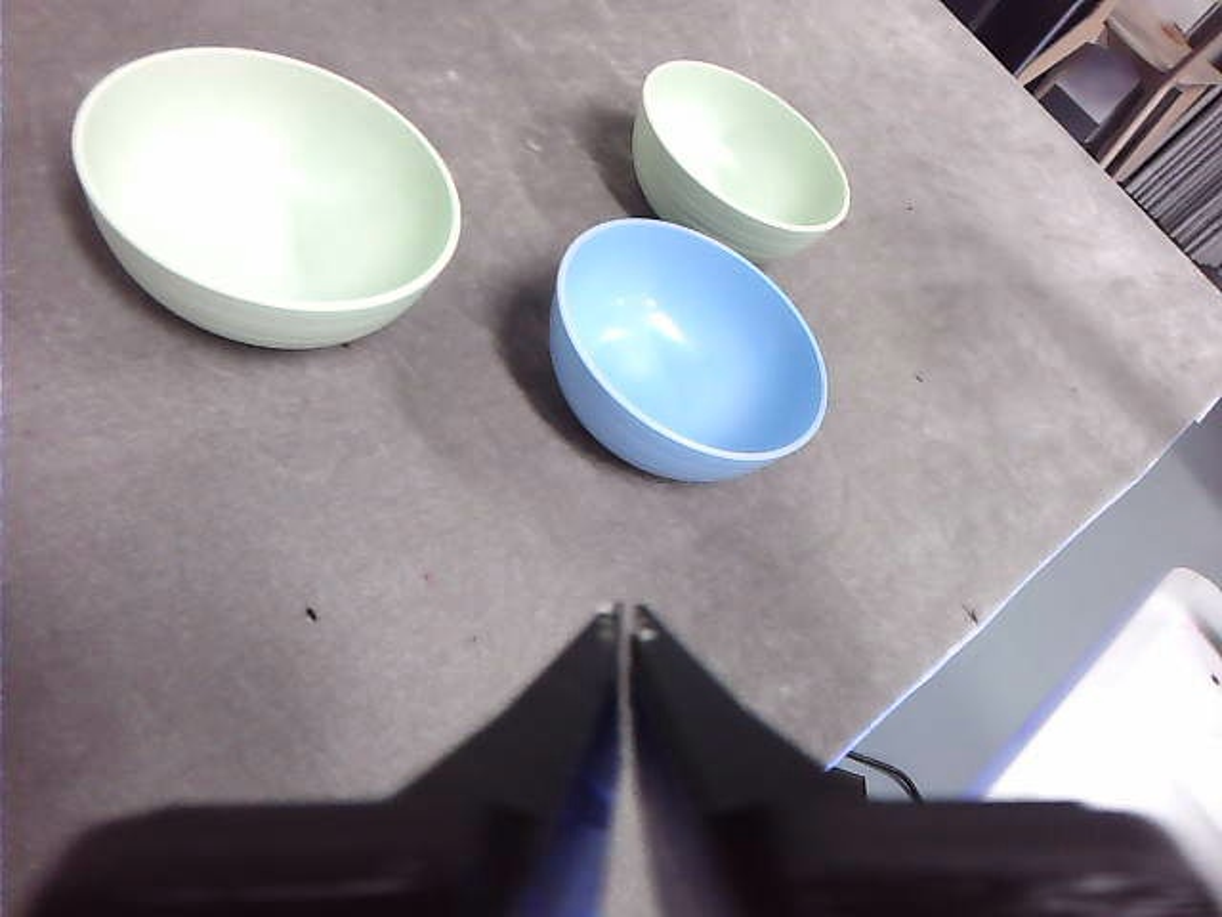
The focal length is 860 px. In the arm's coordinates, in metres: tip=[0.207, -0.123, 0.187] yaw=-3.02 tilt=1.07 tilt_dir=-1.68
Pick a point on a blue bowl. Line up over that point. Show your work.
Blue bowl: pixel (684, 358)
Going straight down, the gripper lands at: (394, 892)
Error right in the picture ≈ 0.104 m
Error up in the picture ≈ 0.255 m
Picture right, in the arm's axes = (cos(yaw), sin(yaw)) = (cos(-3.02), sin(-3.02)) = (-0.993, -0.121)
Picture up, in the arm's axes = (-sin(yaw), cos(yaw)) = (0.121, -0.993)
Move = error right * picture right + error up * picture up = 0.104 * (-0.993, -0.121) + 0.255 * (0.121, -0.993) = (-0.072, -0.266) m
New position = tip + move = (0.207, -0.123) + (-0.072, -0.266) = (0.135, -0.389) m
Distance to move = sqrt((-0.072)^2 + (-0.266)^2) = 0.276 m
Already lined up (within 0.02 m)? 0.276 >= 0.02, so no
